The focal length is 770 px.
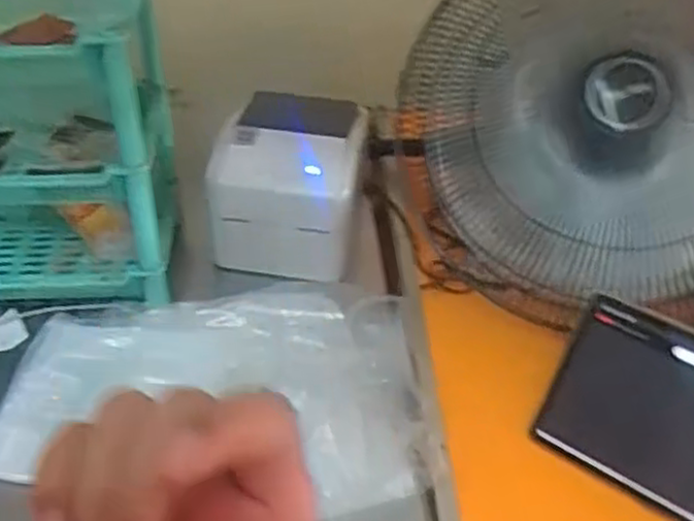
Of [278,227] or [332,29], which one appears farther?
[332,29]

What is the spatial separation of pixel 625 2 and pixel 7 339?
0.809 meters

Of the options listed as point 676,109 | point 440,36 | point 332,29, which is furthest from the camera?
point 332,29

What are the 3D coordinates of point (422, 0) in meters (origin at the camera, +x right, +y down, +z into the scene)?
(0.150, -0.519, 1.555)

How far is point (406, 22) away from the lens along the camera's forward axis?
5.191 ft

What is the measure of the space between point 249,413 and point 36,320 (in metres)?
0.750

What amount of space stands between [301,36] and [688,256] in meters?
1.002

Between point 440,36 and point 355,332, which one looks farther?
point 440,36

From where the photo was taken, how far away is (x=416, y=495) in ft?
2.358

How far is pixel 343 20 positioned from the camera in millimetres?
1602

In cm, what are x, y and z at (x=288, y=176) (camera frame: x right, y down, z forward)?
(-7.0, -9.9, 91.6)

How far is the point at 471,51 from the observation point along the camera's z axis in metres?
1.053

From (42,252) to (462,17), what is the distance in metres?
0.617

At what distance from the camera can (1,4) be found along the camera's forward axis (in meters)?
0.863

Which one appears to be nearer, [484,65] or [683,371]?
[683,371]

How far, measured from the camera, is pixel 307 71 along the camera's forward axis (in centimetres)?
166.8

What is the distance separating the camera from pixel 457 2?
100.8 cm

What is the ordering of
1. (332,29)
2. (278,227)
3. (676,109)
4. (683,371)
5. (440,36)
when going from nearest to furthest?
(683,371) → (676,109) → (278,227) → (440,36) → (332,29)

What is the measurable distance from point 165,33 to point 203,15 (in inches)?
3.49

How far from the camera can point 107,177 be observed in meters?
0.810

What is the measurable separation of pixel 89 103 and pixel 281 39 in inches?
31.02

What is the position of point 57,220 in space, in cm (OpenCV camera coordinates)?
(-36.7, -5.1, 96.5)

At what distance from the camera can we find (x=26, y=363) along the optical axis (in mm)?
831
